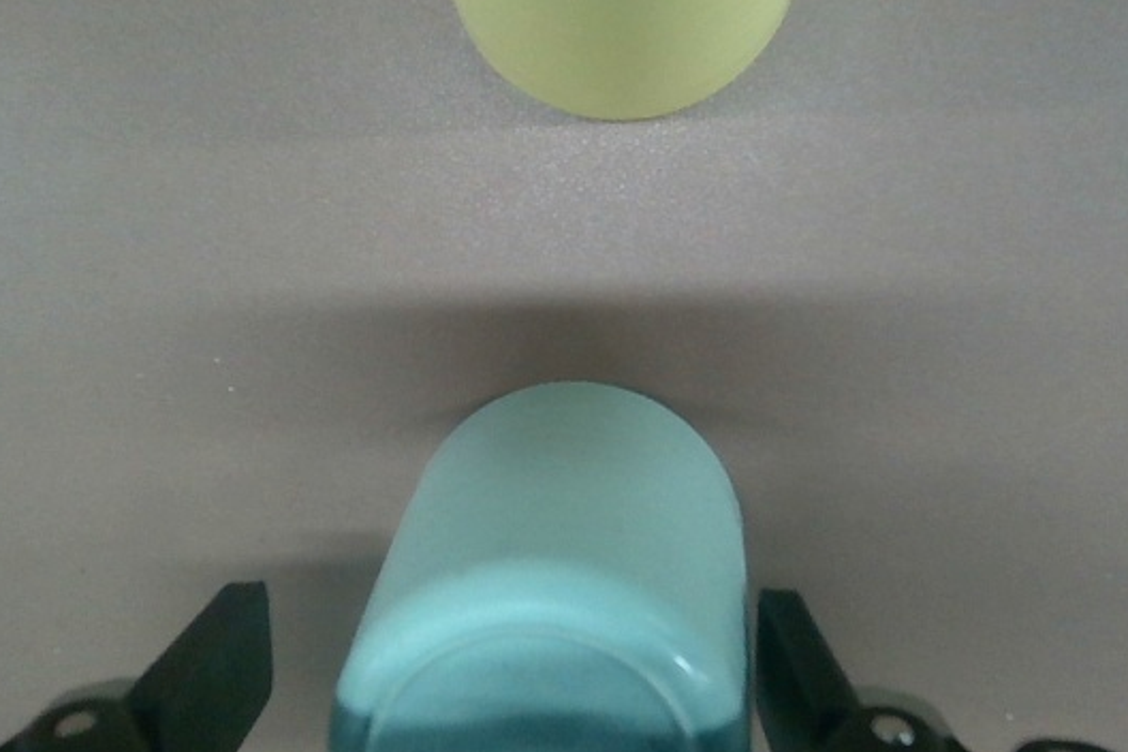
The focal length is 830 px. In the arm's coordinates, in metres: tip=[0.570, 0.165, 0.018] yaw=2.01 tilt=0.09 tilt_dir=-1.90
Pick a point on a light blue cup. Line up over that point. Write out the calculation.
Light blue cup: at (543, 667)
Where the gripper would land: (521, 609)
Offset right in the picture ≈ 0.010 m
Offset up in the picture ≈ 0.019 m (measured in the arm's xy plane; from this camera angle, the point appears below the landing spot)
Picture right, in the arm's axes = (cos(yaw), sin(yaw)) = (cos(2.01), sin(2.01)) = (-0.425, 0.905)
Picture up, in the arm's axes = (-sin(yaw), cos(yaw)) = (-0.905, -0.425)
Move = offset right * picture right + offset up * picture up = 0.010 * (-0.425, 0.905) + 0.019 * (-0.905, -0.425) = (-0.021, 0.001) m
New position = tip + move = (0.570, 0.165) + (-0.021, 0.001) = (0.549, 0.166) m
Distance to move = sqrt((-0.021)^2 + 0.001^2) = 0.021 m
Already lined up (within 0.02 m)? 0.021 >= 0.02, so no
